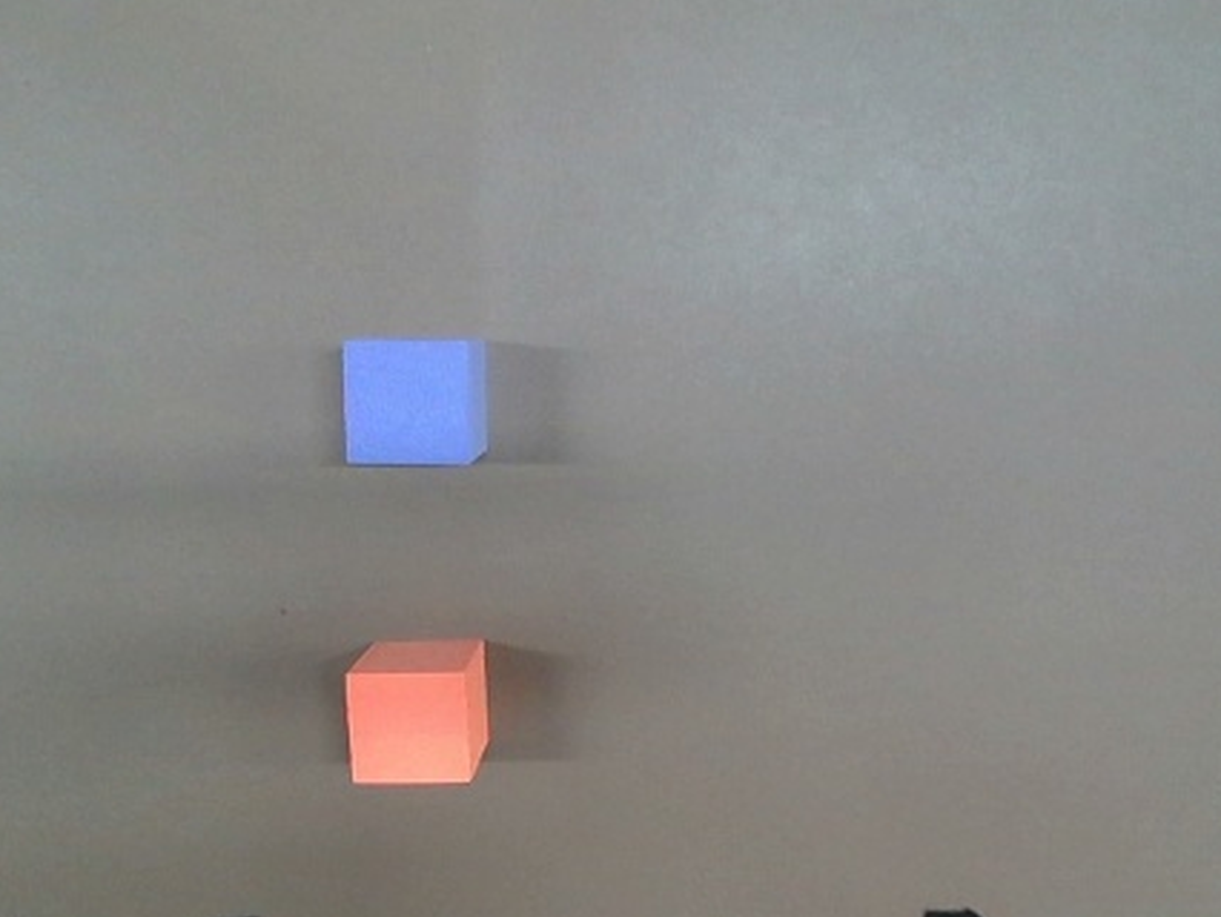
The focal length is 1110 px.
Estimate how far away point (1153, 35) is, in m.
0.556
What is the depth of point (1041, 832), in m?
0.643
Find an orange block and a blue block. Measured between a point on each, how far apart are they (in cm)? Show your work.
Orange block: at (417, 697), depth ~ 56.5 cm
Blue block: at (417, 402), depth ~ 53.7 cm
Difference in the image plane ~ 14.7 cm
Depth difference = 56.5 - 53.7 = 2.8 cm
Total distance = sqrt(difference in the image plane**2 + depth difference**2) = sqrt(14.7**2 + 2.8**2) = 15.0 cm
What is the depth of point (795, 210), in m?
0.575
